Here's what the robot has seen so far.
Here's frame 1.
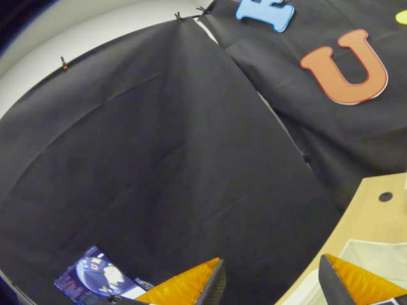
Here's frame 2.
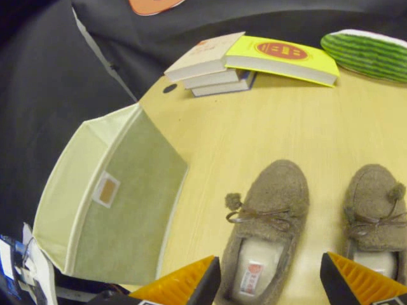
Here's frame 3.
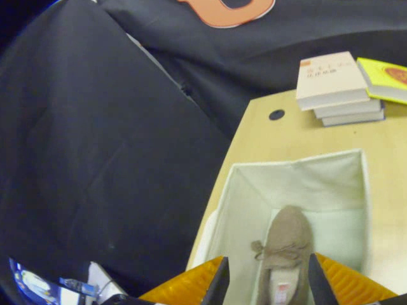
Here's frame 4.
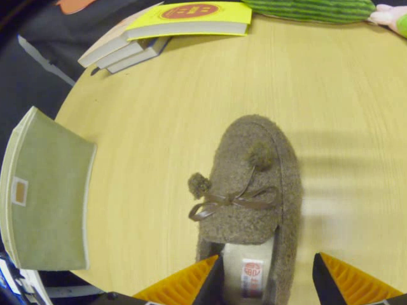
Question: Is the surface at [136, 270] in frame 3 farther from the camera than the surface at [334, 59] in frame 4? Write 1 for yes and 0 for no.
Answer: 1

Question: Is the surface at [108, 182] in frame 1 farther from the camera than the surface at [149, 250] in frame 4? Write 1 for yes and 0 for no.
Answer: 1

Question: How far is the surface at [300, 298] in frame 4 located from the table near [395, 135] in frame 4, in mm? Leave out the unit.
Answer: 268

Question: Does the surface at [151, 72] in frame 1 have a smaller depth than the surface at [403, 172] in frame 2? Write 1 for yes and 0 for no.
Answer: 0

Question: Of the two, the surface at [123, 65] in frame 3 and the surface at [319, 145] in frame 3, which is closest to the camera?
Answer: surface at [319, 145] in frame 3

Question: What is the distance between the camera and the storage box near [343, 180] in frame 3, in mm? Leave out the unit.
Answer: 228

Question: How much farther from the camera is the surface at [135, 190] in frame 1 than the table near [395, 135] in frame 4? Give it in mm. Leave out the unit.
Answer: 708

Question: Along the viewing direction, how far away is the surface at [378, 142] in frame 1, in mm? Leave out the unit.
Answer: 635

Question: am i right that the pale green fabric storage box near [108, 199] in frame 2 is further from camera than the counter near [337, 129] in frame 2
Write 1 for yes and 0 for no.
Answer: 0

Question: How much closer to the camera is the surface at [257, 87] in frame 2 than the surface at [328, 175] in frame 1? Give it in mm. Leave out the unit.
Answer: 405

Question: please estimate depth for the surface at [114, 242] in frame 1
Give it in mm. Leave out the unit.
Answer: 826

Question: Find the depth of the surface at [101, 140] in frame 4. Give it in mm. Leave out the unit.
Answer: 405

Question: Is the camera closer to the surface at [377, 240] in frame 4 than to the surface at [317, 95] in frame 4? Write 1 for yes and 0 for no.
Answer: 1

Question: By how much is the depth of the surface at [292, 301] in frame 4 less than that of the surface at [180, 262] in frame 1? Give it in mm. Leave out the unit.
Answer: 686

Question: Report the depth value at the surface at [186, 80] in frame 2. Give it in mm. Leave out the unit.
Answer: 546

